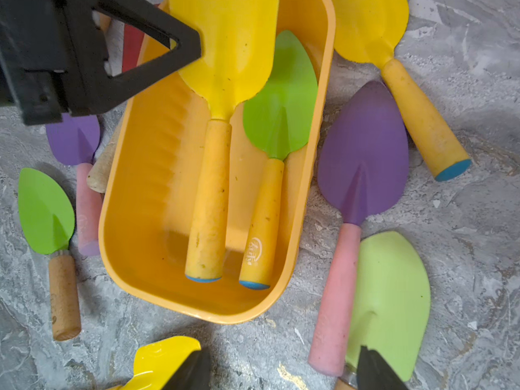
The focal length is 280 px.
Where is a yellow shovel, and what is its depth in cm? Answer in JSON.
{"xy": [160, 357], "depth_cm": 25.4}
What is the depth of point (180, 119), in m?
0.28
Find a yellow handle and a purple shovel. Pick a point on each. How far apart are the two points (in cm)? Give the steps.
Yellow handle: pixel (262, 236), depth ≈ 22.0 cm
Purple shovel: pixel (364, 159), depth ≈ 23.7 cm
Difference across the image ≈ 10.4 cm
Depth difference = 23.7 - 22.0 = 1.7 cm
Distance = √(difference across the image² + depth difference²) = √(10.4² + 1.7²) = 10.5 cm
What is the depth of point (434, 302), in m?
0.21
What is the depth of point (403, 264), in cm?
21.8
